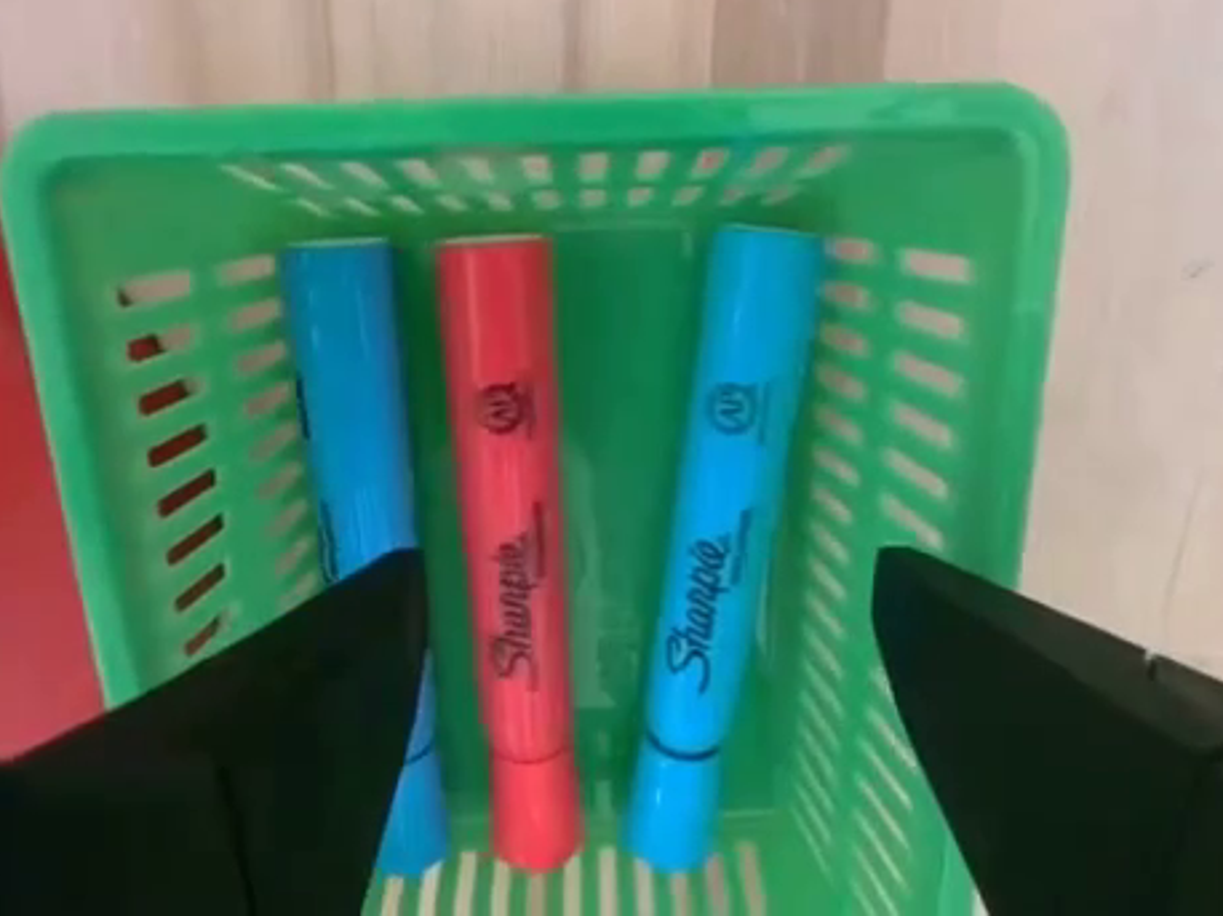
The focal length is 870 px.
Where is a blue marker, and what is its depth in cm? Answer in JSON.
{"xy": [767, 263], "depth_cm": 12.8}
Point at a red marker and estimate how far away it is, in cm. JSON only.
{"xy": [495, 271], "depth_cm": 12.9}
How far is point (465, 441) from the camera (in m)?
0.14
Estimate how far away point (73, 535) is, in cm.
10.0
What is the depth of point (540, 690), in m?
0.15
